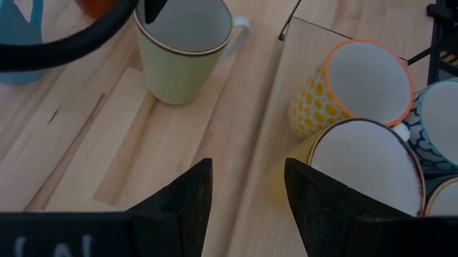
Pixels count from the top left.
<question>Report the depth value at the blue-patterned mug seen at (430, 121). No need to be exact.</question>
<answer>207 mm</answer>
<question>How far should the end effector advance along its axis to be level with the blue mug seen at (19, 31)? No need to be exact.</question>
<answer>172 mm</answer>
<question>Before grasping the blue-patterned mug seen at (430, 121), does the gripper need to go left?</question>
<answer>No</answer>
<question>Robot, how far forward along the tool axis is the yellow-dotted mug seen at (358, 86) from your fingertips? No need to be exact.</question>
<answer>117 mm</answer>
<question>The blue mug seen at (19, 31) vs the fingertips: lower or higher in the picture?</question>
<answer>Higher</answer>
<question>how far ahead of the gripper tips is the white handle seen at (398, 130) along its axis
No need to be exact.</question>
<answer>88 mm</answer>
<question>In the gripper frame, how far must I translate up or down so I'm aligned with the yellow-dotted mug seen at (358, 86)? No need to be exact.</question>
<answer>Up by 21 mm</answer>
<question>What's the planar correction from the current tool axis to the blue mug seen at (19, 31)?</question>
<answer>Left by 238 mm, up by 71 mm</answer>
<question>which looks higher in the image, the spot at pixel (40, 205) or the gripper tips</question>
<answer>The gripper tips</answer>
